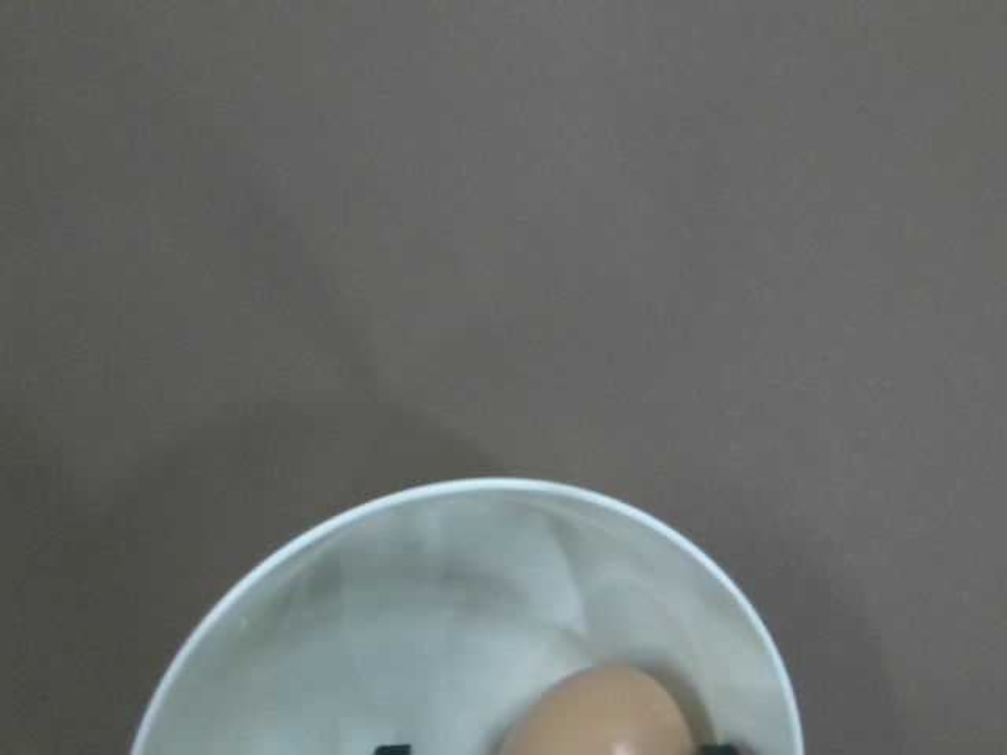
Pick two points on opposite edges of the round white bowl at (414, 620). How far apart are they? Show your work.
Real size: about 11.3 cm
Opposite edges: (206, 616), (757, 616)
Size in pixels = 757 - 206 = 551 px
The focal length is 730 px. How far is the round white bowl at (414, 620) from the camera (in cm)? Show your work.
Distance = focal length * real size / size in pixels = 730 * 11.3 / 551 = 15.0 cm
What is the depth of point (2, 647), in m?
0.155
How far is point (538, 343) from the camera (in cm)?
17.0
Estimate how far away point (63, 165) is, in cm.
15.2
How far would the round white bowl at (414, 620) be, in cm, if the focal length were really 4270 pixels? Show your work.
Distance = focal length * real size / size in pixels = 4270 * 11.3 / 551 = 87.6 cm
